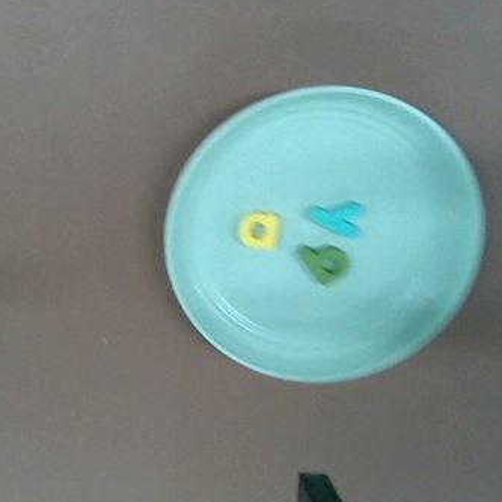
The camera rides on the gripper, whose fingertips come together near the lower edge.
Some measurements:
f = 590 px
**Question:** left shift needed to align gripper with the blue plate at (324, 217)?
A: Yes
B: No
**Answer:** B

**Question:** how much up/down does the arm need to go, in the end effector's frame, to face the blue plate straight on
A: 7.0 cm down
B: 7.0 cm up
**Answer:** B

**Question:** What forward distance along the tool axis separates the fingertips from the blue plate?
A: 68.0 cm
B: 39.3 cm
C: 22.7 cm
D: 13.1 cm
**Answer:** C

